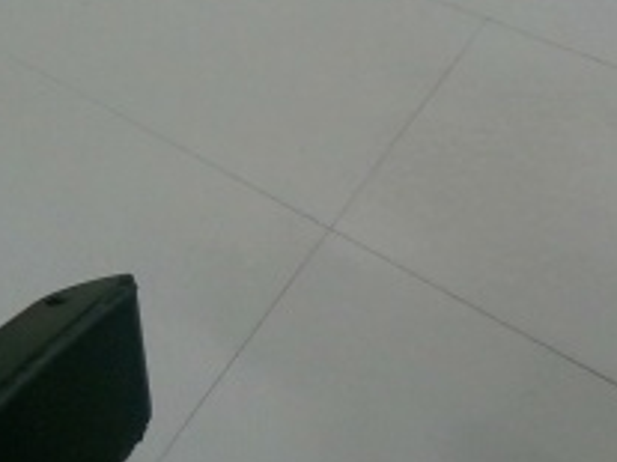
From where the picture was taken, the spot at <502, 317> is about 6.7 inches away.
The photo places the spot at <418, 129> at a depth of 8.0 inches.
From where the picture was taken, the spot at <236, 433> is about 6.8 inches away.
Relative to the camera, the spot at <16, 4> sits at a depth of 10.9 inches.
